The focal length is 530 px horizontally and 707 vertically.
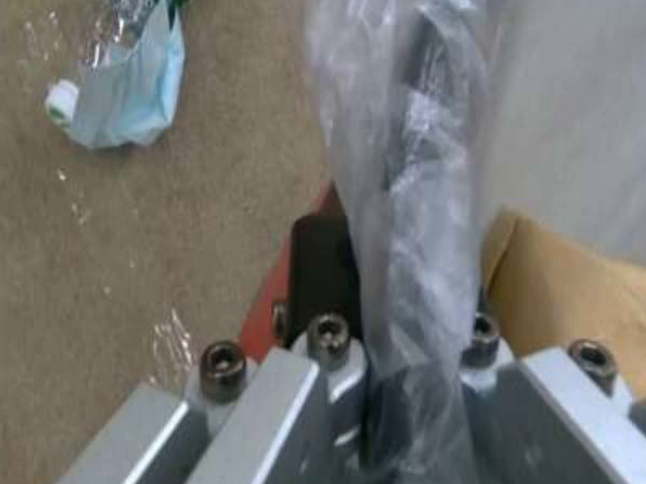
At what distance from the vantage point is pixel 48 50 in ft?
1.424

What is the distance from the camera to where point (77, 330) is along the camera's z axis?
38.0 centimetres

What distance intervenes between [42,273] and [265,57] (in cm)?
23.3

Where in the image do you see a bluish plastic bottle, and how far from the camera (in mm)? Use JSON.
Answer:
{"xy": [125, 38], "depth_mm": 393}

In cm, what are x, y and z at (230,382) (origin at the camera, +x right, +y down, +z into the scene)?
(-1.6, 1.8, 9.0)

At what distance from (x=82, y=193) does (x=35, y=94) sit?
77mm

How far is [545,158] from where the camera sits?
0.124m

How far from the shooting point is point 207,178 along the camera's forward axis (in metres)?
0.440

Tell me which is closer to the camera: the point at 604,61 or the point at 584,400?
the point at 584,400

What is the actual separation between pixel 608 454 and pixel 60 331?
38.0 cm

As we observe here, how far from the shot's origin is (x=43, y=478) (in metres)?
0.349

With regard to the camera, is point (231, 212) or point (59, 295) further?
point (231, 212)

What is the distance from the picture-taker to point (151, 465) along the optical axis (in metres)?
0.075

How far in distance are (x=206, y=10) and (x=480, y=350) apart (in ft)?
1.476

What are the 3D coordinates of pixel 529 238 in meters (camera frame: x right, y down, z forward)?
(0.049, -0.001, 0.125)

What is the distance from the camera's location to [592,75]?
12.1 cm

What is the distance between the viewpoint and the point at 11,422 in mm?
353

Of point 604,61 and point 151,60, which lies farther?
point 151,60
